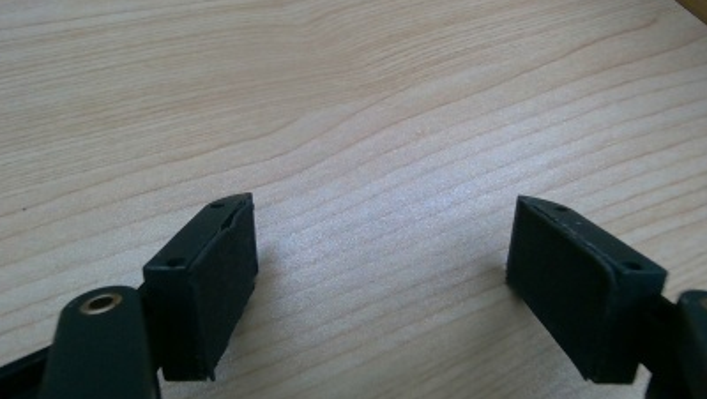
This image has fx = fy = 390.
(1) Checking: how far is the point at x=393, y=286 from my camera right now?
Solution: The camera is 0.106m from the point at x=393, y=286.
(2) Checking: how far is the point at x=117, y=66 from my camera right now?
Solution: The camera is 0.143m from the point at x=117, y=66.
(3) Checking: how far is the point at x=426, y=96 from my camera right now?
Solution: The camera is 0.139m from the point at x=426, y=96.
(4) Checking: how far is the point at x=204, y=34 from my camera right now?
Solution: The camera is 0.153m from the point at x=204, y=34.
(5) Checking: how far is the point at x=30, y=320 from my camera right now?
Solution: The camera is 0.099m from the point at x=30, y=320.
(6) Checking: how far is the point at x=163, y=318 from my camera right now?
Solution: The camera is 0.063m from the point at x=163, y=318.
